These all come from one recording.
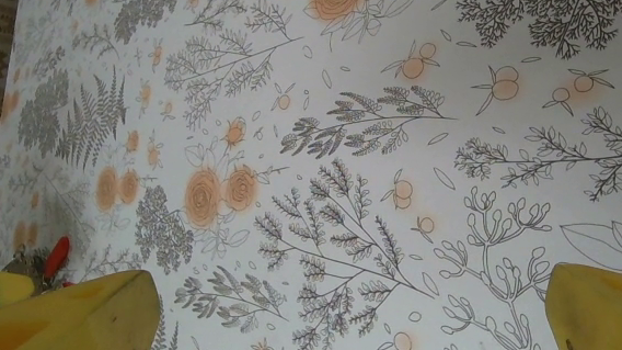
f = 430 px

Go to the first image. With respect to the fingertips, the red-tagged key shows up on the left side of the frame.
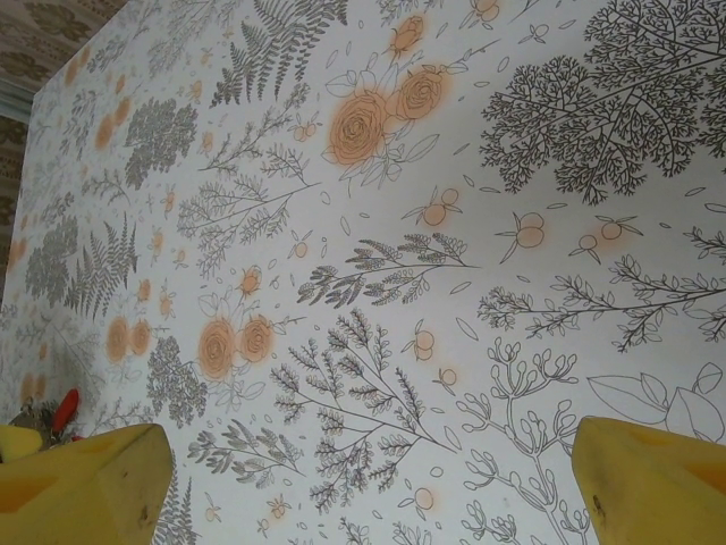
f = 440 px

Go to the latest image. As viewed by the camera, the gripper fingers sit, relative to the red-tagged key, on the right.
